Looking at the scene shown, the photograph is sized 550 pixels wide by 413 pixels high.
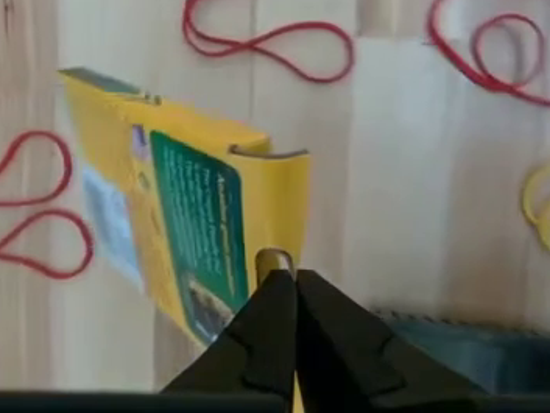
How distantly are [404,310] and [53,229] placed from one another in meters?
0.17

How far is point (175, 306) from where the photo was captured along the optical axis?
0.17 m

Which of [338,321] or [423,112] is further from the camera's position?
[423,112]

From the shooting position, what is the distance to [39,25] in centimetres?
23.1

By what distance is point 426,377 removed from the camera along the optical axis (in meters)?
0.06

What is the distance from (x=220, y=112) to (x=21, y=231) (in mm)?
116

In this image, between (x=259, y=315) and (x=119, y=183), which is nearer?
(x=259, y=315)

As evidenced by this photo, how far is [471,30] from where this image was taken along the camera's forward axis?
0.706ft

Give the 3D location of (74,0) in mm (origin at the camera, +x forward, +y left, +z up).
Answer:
(228, 94, 96)

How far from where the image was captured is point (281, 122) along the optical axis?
8.91 inches

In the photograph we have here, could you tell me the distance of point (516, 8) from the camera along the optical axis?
0.21 metres

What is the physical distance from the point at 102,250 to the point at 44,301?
0.04 m

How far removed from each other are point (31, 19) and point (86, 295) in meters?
0.14

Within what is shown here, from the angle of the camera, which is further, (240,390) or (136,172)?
(136,172)

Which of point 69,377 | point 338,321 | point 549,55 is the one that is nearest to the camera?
point 338,321

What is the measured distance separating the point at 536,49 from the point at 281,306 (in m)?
0.19

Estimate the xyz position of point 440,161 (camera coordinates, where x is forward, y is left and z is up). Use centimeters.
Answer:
(22.2, -7.1, 1.9)

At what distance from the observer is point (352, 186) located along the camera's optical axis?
0.23m

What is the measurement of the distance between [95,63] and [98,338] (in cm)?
13.4

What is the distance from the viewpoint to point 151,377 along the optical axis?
24.6 cm

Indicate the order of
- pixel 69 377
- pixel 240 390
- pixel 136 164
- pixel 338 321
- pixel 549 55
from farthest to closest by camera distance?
1. pixel 69 377
2. pixel 549 55
3. pixel 136 164
4. pixel 338 321
5. pixel 240 390

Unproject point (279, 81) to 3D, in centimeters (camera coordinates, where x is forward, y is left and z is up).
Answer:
(22.4, -0.2, 5.5)

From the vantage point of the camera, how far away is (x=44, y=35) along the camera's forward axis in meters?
0.23
